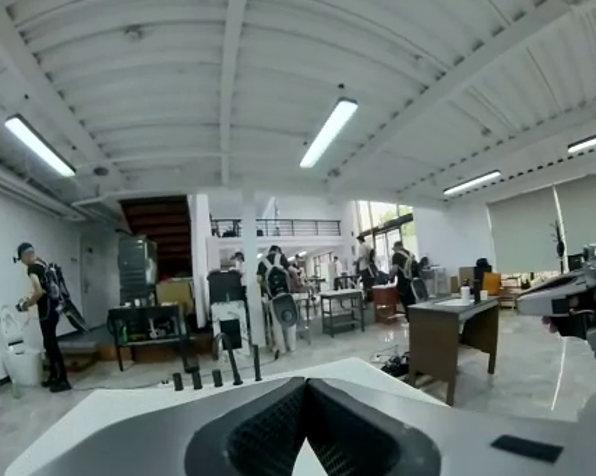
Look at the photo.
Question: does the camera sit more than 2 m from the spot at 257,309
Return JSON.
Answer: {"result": true}

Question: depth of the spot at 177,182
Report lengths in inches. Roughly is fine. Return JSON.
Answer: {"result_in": 119}

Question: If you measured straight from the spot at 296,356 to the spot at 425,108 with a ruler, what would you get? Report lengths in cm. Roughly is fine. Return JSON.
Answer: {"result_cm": 323}

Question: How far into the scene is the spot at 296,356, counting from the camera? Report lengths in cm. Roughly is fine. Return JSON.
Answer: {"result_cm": 247}

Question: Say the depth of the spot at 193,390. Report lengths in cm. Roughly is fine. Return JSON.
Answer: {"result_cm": 77}

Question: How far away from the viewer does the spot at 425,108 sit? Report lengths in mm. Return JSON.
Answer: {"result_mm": 1844}

